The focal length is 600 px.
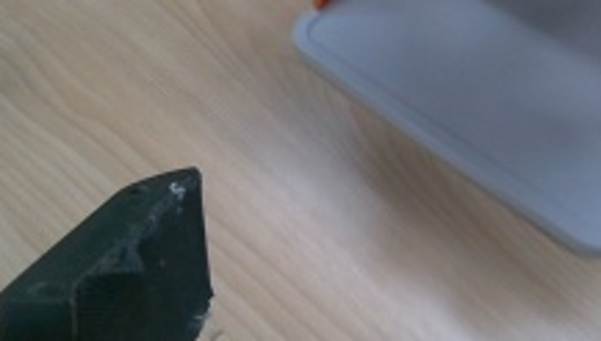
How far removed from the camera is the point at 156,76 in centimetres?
40.9

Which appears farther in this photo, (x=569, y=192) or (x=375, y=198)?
(x=375, y=198)

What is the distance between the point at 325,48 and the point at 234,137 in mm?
80

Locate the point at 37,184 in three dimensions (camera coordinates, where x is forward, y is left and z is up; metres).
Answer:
(0.386, 0.153, -0.008)

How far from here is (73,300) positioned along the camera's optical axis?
6.6 centimetres

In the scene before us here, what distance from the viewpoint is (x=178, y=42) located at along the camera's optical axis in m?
0.420

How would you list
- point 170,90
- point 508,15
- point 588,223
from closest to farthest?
point 588,223 → point 508,15 → point 170,90

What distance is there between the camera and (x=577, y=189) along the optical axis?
0.295m

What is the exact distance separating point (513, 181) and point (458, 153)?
34 mm

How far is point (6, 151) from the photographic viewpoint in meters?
0.405

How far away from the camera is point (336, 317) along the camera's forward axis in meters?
0.300

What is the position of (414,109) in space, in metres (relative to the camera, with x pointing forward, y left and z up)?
(0.345, -0.067, 0.036)

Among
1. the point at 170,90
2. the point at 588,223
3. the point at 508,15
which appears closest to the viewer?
the point at 588,223

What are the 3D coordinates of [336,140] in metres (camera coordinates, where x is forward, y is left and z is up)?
(0.353, -0.022, 0.018)

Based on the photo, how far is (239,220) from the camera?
34.1 cm

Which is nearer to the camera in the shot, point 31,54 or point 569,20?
point 569,20

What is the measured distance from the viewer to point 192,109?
389 millimetres

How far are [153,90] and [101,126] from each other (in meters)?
0.039

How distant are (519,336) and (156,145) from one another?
23.6 cm

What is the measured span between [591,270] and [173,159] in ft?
0.794

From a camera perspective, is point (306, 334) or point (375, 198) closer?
point (306, 334)

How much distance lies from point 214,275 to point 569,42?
24.5 centimetres

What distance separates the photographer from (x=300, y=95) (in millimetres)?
375
